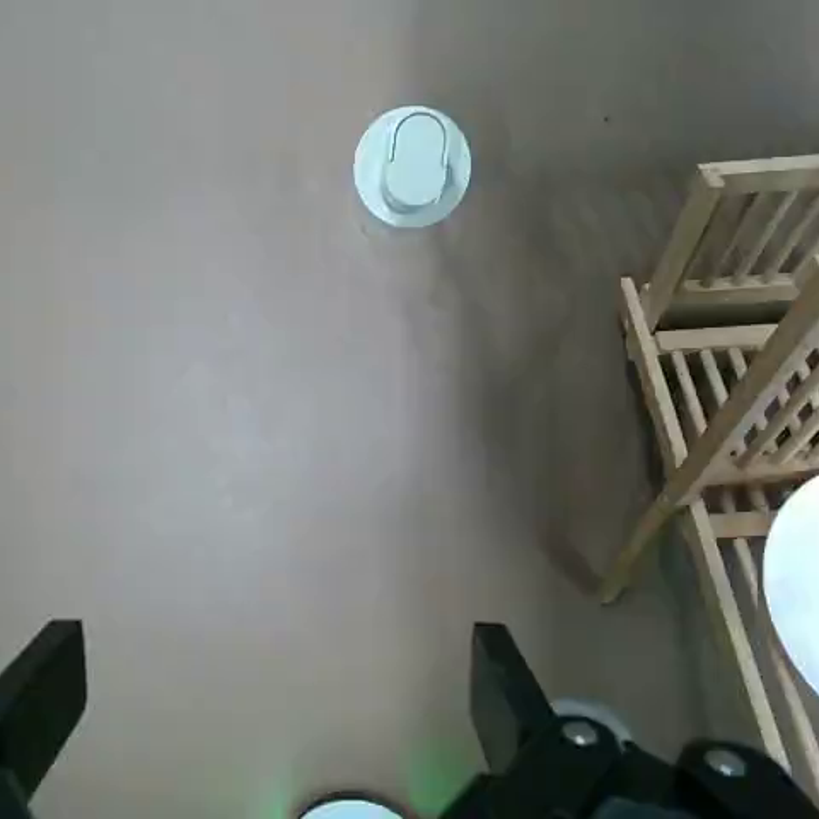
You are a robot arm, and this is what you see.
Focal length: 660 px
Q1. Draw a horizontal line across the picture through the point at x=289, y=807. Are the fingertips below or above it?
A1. Above

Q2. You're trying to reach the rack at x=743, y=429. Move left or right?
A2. Right

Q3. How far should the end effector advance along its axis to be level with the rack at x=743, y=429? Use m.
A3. 0.232 m

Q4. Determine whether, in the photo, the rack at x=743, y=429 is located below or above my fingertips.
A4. Above

